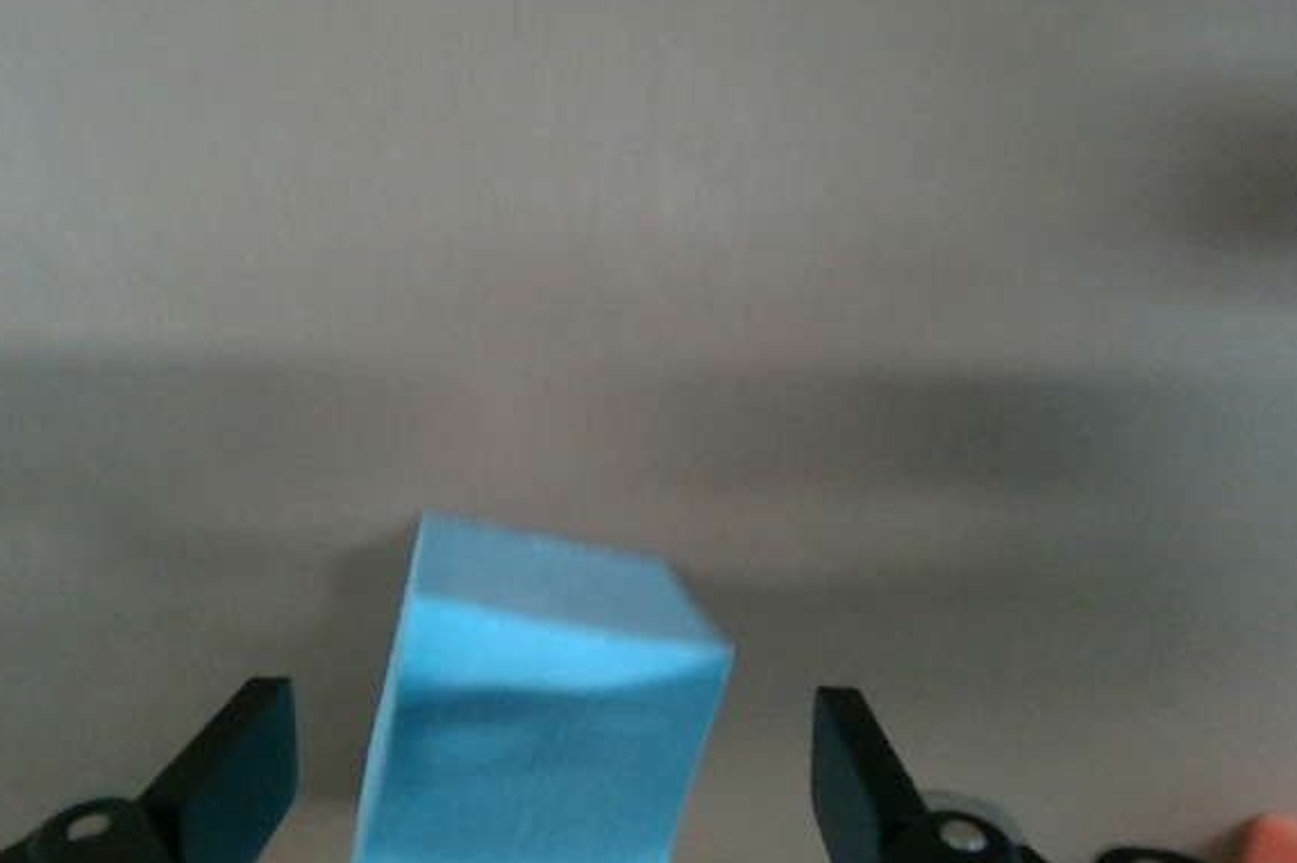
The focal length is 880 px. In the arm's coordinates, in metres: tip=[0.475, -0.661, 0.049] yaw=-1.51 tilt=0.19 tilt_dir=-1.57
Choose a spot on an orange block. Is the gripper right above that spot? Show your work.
Orange block: pixel (1291, 861)
Spot straight below the gripper: (556, 737)
Gap right in the picture ≈ 0.223 m
Gap up in the picture ≈ -0.085 m
Picture right, in the arm's axes = (cos(yaw), sin(yaw)) = (cos(-1.51), sin(-1.51)) = (0.061, -0.998)
Picture up, in the arm's axes = (-sin(yaw), cos(yaw)) = (0.998, 0.061)
Move = gap right × picture right + gap up × picture up = 0.223 × (0.061, -0.998) + (-0.085) × (0.998, 0.061) = (-0.071, -0.228) m
New position = tip + move = (0.475, -0.661) + (-0.071, -0.228) = (0.404, -0.889) m
Distance to move = √((-0.071)² + (-0.228)²) = 0.239 m
Lined up (within 0.02 m)? 0.239 ≥ 0.02, so no
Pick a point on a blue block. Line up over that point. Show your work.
Blue block: pixel (537, 748)
Spot straight below the gripper: (556, 737)
Gap right in the picture ≈ -0.004 m
Gap up in the picture ≈ 0.002 m
Picture right, in the arm's axes = (cos(yaw), sin(yaw)) = (cos(-1.51), sin(-1.51)) = (0.061, -0.998)
Picture up, in the arm's axes = (-sin(yaw), cos(yaw)) = (0.998, 0.061)
Move = gap right × picture right + gap up × picture up = -0.004 × (0.061, -0.998) + 0.002 × (0.998, 0.061) = (0.002, 0.004) m
New position = tip + move = (0.475, -0.661) + (0.002, 0.004) = (0.477, -0.657) m
Distance to move = √(0.002² + 0.004²) = 0.004 m
Lined up already (within 0.02 m)? 0.004 < 0.02, so yes
